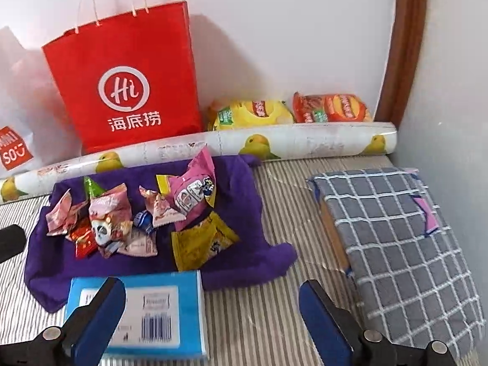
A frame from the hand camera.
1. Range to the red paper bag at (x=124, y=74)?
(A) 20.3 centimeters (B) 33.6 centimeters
B
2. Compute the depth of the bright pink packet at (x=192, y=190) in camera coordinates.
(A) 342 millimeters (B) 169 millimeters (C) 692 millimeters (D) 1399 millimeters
A
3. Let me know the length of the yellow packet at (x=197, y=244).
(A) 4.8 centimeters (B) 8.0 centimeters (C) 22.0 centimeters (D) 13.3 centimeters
B
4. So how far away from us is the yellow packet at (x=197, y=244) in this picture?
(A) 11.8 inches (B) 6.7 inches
A
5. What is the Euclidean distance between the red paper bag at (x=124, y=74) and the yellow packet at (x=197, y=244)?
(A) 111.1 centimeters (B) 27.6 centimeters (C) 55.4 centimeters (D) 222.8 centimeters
B
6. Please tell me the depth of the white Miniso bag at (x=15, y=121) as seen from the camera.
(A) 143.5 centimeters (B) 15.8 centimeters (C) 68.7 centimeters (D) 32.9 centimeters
D
